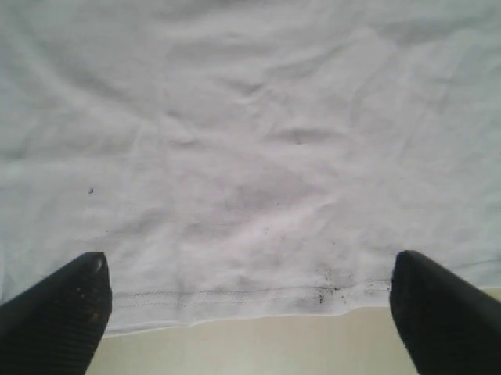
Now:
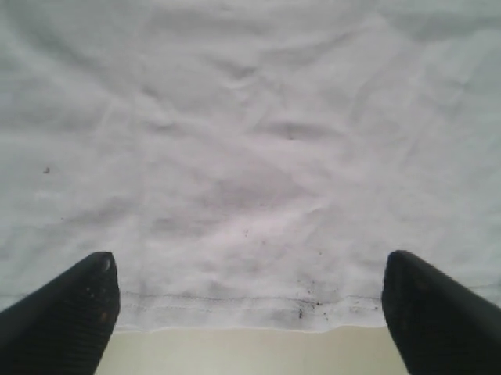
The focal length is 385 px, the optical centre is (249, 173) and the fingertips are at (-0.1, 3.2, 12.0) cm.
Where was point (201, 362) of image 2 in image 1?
[237, 350]
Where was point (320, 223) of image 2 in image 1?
[331, 216]
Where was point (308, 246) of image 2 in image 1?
[322, 238]
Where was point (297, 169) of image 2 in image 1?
[307, 170]
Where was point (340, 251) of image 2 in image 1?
[351, 240]
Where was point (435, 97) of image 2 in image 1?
[424, 94]
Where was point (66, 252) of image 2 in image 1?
[112, 260]
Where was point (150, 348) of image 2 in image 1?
[191, 340]
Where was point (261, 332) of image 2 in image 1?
[287, 318]
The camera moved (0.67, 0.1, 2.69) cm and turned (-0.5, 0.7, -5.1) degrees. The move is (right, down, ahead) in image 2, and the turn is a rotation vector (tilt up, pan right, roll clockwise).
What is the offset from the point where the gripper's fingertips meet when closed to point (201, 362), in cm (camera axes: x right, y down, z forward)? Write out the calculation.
In image 1: (237, 350)
Lens distortion: small
Without the rotation = (237, 350) rotated by (0.5, -0.7, 5.1) degrees = (217, 344)
Disparity in y = 344 - 362 = -18 px
Pixels from centre = 344 - 173 = 171 px
Depth = (focal length * move down - pixels from centre * move ahead) / disparity = (385 * 0.1 - 171 * 2.69) / (-18) = (38.5 - 459.99) / (-18) = -421.49 / (-18) = 23.4 cm
Right of the camera = (x - centre x) * depth / focal length = (201 - 249) * 23.4 / 385 = -2.9 cm
Down from the camera = (y - centre y) * depth / focal length = (362 - 173) * 23.4 / 385 = 11.5 cm
From the fingertips = (right, down, depth) - fingertips = (-2.9, 11.5, 23.4) - (-0.1, 3.2, 12.0) = (-2.8, 8.3, 11.4) cm
Between the fingers? no
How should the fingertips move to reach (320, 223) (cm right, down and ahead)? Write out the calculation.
In image 1: (331, 216)
Lens distortion: small
Without the rotation = (331, 216) rotated by (0.5, -0.7, 5.1) degrees = (322, 219)
Disparity in y = 219 - 223 = -4 px, too small to triangulate
Depth by eye ~ 22.5 cm
Right of the camera = (x - centre x) * depth / focal length = (320 - 249) * 22.5 / 385 = 4.1 cm
Down from the camera = (y - centre y) * depth / focal length = (223 - 173) * 22.5 / 385 = 2.9 cm
From the fingertips = (right, down, depth) - fingertips = (4.1, 2.9, 22.5) - (-0.1, 3.2, 12.0) = (4.2, -0.3, 10.5) cm
Between the fingers? no
